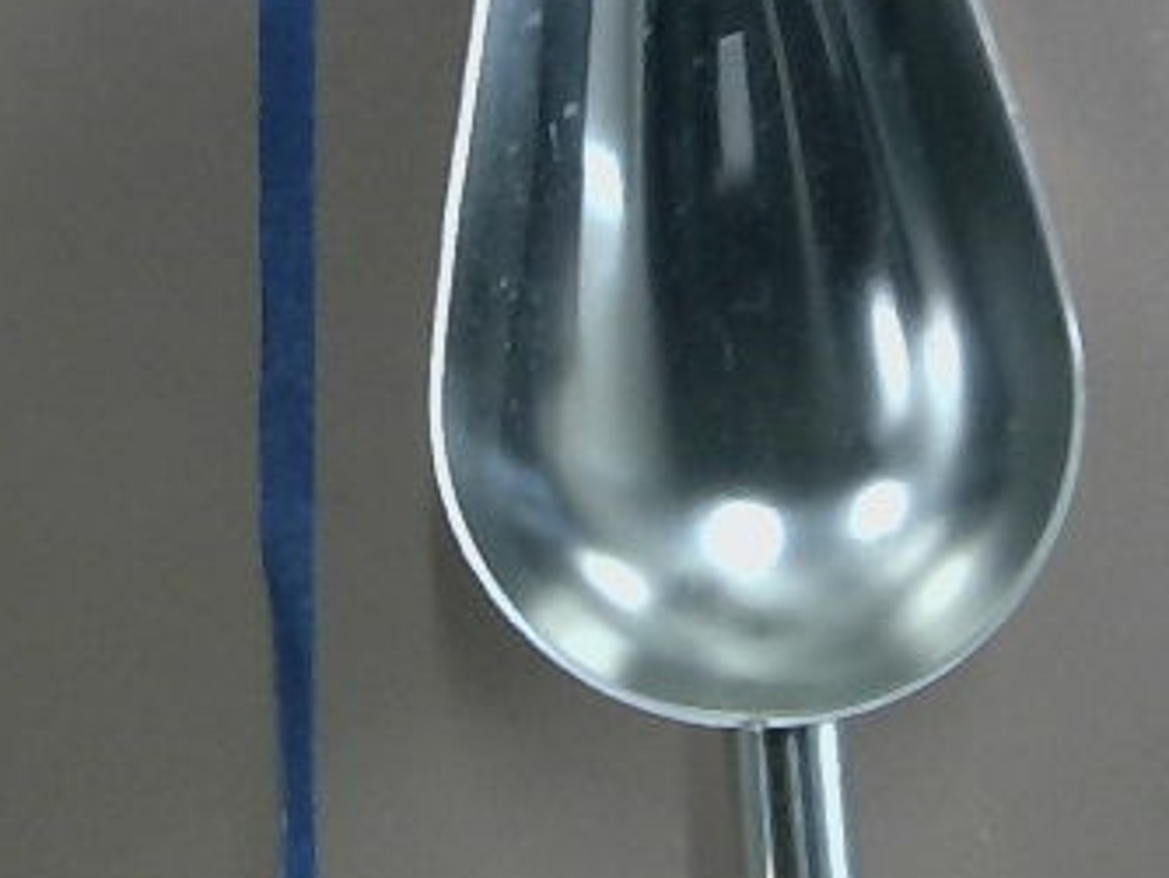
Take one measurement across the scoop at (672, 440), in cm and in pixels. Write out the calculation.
Physical size ≈ 11.0 cm
Endpoints: (432, 440), (1079, 440)
Size in the image = 1079 - 432 = 647 px
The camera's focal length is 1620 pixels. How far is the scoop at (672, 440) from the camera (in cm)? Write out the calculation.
Distance = focal length × physical size / size in the image = 1620 × 11.0 / 647 = 27.5 cm
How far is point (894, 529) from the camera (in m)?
0.27
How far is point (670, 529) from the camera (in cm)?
26.3
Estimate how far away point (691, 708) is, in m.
0.26
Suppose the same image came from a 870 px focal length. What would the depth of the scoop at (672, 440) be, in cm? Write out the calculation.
Distance = focal length × physical size / size in the image = 870 × 11.0 / 647 = 14.8 cm
